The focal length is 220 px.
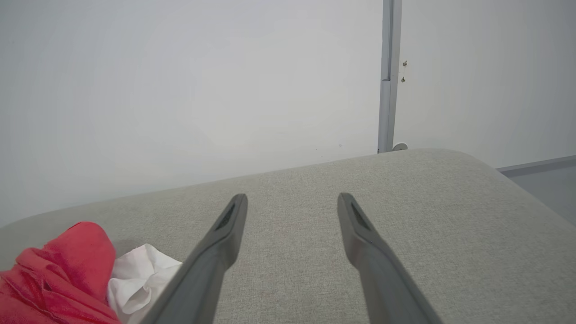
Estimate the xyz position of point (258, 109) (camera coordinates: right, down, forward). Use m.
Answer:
(-0.066, -0.123, 0.530)

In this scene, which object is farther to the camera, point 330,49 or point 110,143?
point 110,143

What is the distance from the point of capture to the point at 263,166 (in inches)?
24.13

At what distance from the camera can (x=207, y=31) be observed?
1.447 ft

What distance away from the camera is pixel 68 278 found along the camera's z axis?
0.631 ft

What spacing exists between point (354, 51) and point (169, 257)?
1.667ft

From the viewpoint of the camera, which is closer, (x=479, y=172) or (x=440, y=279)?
(x=440, y=279)

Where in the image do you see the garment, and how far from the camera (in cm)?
(53, 274), 17.6 cm

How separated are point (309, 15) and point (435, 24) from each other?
12.39 inches

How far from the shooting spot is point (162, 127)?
0.53 m

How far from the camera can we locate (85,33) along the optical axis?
0.42 m

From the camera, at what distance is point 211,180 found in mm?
622

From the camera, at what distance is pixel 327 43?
1.539 feet

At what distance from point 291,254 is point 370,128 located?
0.43m

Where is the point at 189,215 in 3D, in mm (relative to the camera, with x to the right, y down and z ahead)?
(-157, 89, 360)

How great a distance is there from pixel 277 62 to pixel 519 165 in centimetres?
89.9

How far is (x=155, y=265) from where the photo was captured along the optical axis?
0.909ft

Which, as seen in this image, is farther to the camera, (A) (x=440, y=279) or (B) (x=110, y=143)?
(B) (x=110, y=143)
